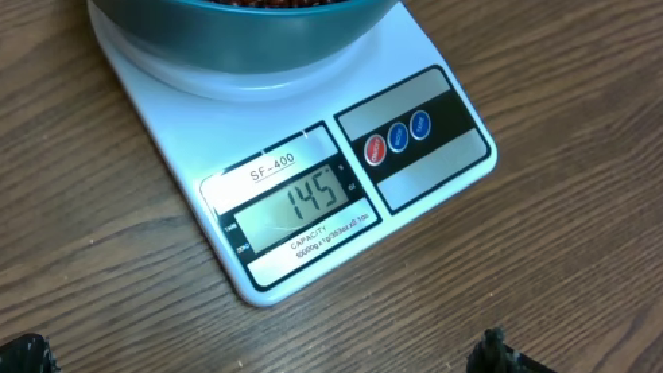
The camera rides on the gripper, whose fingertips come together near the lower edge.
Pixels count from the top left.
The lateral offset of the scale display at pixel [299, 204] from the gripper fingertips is 0.015m right.
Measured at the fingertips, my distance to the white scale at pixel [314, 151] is 0.128m.
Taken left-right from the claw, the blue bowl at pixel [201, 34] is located 0.021m left.
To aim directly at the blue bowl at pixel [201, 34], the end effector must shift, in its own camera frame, up.
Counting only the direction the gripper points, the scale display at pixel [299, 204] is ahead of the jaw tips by 0.110m.
